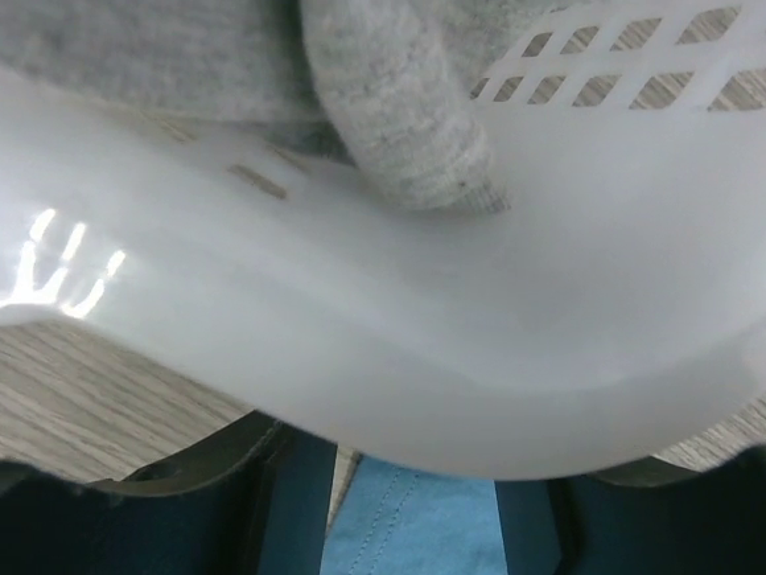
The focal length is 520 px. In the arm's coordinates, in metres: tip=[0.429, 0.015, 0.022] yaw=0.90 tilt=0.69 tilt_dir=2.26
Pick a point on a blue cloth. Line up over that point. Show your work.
Blue cloth: pixel (415, 554)
Spot straight below the gripper: (408, 368)
Offset right in the image ≈ 0.003 m
Offset up in the image ≈ -0.064 m
Image right, in the arm's axes = (cos(yaw), sin(yaw)) = (cos(0.90), sin(0.90)) = (0.622, 0.783)
Image up, in the arm's axes = (-sin(yaw), cos(yaw)) = (-0.783, 0.622)
Move = offset right × image right + offset up × image up = 0.003 × (0.622, 0.783) + (-0.064) × (-0.783, 0.622) = (0.052, -0.037) m
Target = tip + move = (0.429, 0.015) + (0.052, -0.037) = (0.481, -0.022) m
Length of the move = √(0.052² + (-0.037)²) = 0.064 m
Already lined up (within 0.02 m)? 0.064 ≥ 0.02, so no
